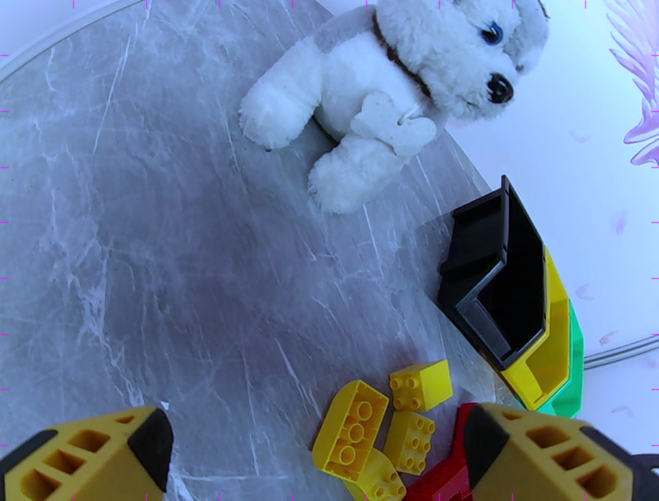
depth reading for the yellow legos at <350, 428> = 8 in
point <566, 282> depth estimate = 23 in
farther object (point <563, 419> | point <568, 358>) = point <568, 358>
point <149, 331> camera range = 6 in
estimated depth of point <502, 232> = 11 in
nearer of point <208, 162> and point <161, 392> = point <161, 392>
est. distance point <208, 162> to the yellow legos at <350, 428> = 8 in
